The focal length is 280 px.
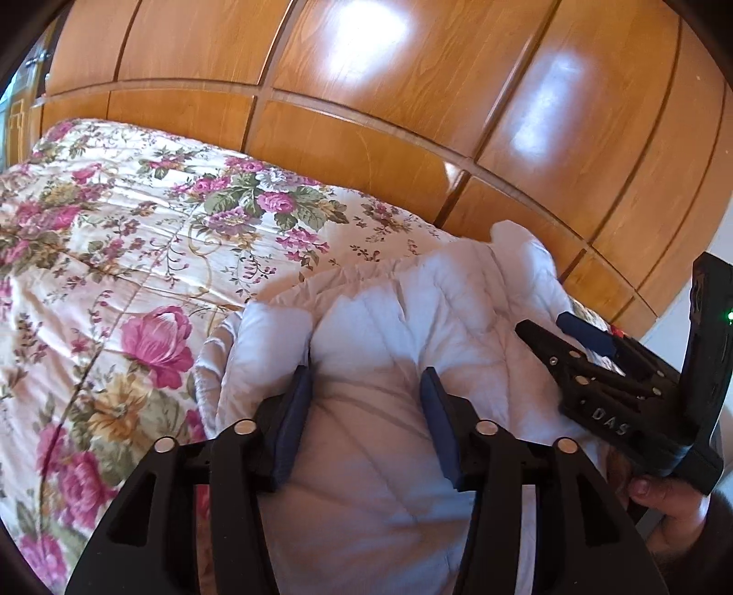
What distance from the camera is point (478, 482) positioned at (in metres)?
0.062

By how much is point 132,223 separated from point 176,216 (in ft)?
0.181

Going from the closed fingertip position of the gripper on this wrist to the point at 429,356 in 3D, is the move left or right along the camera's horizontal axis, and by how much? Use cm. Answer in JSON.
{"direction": "right", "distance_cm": 2.8}

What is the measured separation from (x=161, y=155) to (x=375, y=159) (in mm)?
367

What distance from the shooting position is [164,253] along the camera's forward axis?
0.703 ft

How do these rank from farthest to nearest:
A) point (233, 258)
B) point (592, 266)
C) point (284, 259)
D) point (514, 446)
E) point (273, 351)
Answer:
point (592, 266) → point (284, 259) → point (233, 258) → point (273, 351) → point (514, 446)

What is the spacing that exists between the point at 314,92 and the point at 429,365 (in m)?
0.464

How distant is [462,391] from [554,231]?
59.6cm

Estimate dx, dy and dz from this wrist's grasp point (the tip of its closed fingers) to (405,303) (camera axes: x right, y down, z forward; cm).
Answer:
(1.9, -3.6, 0.3)

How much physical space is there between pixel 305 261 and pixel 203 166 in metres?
0.251

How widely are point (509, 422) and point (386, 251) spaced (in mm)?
273

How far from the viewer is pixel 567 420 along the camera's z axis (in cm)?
11.3

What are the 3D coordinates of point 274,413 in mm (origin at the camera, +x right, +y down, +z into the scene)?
(-30, 35, 83)

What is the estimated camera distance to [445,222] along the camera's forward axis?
52.6 centimetres

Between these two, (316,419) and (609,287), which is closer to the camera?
(316,419)

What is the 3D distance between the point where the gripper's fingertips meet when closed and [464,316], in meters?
0.056

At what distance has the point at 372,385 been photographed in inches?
4.54

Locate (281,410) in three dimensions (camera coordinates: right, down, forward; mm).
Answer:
(-28, 34, 85)

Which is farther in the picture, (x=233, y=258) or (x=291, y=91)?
(x=291, y=91)

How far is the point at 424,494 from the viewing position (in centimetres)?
8.9

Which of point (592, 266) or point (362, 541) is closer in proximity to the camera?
point (362, 541)

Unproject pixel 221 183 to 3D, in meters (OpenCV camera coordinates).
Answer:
(-0.201, -0.168, 0.329)

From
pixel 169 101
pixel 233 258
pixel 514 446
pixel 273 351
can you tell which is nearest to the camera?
pixel 514 446

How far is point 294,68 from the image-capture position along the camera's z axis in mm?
333

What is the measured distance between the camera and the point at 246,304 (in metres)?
0.214

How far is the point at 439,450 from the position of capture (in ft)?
0.272

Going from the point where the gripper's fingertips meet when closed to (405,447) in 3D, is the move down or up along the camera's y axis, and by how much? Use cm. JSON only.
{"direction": "down", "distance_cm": 2.1}
